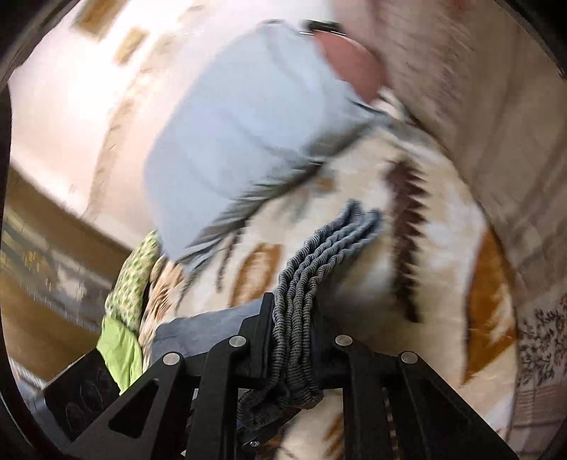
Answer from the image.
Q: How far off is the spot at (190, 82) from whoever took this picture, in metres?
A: about 0.561 metres
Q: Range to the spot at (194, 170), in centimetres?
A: about 44.6 centimetres
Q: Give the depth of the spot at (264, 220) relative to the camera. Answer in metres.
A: about 0.437 metres
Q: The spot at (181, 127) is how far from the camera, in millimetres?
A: about 440 millimetres
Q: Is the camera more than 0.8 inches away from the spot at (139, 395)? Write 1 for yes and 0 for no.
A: 1
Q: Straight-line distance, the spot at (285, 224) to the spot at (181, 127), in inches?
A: about 14.4 inches
